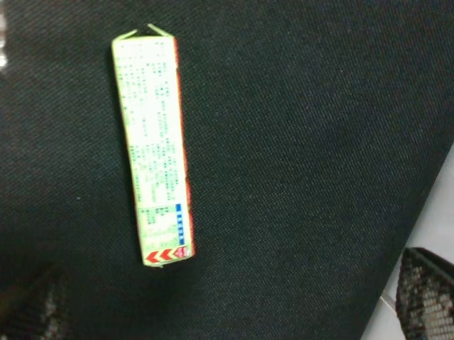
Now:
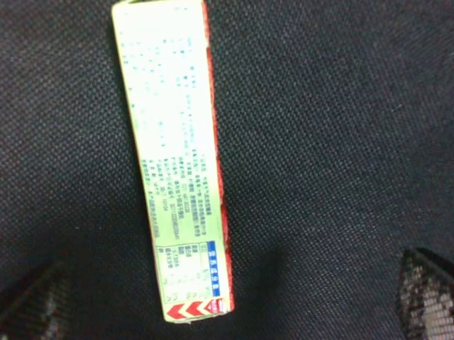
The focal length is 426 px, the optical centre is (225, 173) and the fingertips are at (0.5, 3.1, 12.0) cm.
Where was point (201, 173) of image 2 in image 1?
[172, 155]
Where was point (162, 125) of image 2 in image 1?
[145, 121]
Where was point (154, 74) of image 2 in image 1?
[140, 86]
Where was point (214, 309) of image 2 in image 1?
[180, 254]
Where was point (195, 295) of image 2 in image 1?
[166, 244]
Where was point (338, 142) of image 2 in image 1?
[266, 133]
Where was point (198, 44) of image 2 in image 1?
[171, 66]
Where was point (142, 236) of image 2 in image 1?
[126, 204]
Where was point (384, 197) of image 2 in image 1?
[299, 172]
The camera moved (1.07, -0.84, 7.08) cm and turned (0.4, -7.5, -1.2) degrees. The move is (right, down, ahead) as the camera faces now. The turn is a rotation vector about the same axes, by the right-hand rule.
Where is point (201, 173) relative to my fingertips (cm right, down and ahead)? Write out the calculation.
Match in image 1: (172, 155)
Lens distortion: small
With the camera's turn undone = (172, 155) rotated by (-0.4, 7.5, 1.2) degrees = (228, 158)
Disparity in x = 228 - 201 = 27 px
Pixels from centre = 228 - 225 = 3 px
Depth = (focal length * move right - pixels from centre * move ahead) / disparity = (426 * 1.07 - 3 * 7.08) / 27 = (455.82 - 21.24) / 27 = 434.58 / 27 = 16.1 cm
Right of the camera = (x - centre x) * depth / focal length = (201 - 225) * 16.1 / 426 = -0.9 cm
Down from the camera = (y - centre y) * depth / focal length = (173 - 173) * 16.1 / 426 = 0.0 cm
Offset = (right, down, depth) - fingertips = (-0.9, 0.0, 16.1) - (0.5, 3.1, 12.0) = (-1.4, -3.1, 4.1) cm
Would the fingertips close on that exact spot? no
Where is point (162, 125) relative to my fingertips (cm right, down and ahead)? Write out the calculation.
Match in image 1: (145, 121)
Lens distortion: small
With the camera's turn undone = (145, 121) rotated by (-0.4, 7.5, 1.2) degrees = (203, 124)
Disparity in x = 203 - 162 = 41 px
Pixels from centre = 203 - 225 = -22 px
Depth = (focal length * move right - pixels from centre * move ahead) / disparity = (426 * 1.07 - (-22) * 7.08) / 41 = (455.82 - (-155.76)) / 41 = 611.58 / 41 = 14.9 cm
Right of the camera = (x - centre x) * depth / focal length = (162 - 225) * 14.9 / 426 = -2.2 cm
Down from the camera = (y - centre y) * depth / focal length = (125 - 173) * 14.9 / 426 = -1.7 cm
Offset = (right, down, depth) - fingertips = (-2.2, -1.7, 14.9) - (0.5, 3.1, 12.0) = (-2.7, -4.8, 2.9) cm
Would the fingertips close on that exact spot? no
